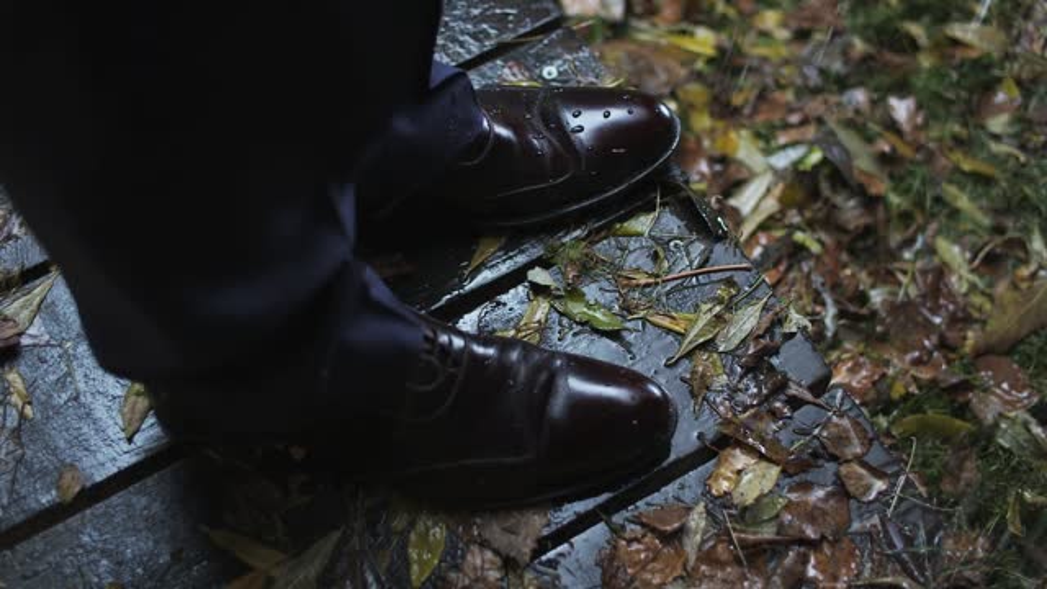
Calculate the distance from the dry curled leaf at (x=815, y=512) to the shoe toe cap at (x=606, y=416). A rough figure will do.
roughly 7 in

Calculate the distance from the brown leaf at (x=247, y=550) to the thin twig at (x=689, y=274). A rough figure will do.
roughly 15 in

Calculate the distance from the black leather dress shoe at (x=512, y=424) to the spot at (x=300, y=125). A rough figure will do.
roughly 11 in

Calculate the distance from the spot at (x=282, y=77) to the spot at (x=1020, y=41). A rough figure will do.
roughly 38 in

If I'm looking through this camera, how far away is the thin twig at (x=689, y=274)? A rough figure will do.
roughly 43 in

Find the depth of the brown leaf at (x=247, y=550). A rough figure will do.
roughly 39 in

